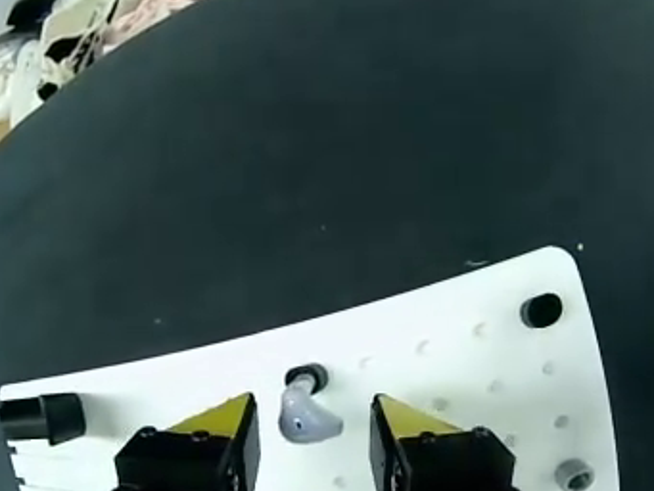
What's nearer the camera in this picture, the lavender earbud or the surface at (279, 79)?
The lavender earbud.
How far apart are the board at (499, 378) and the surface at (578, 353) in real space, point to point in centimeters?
Roughly 3.0 centimetres.
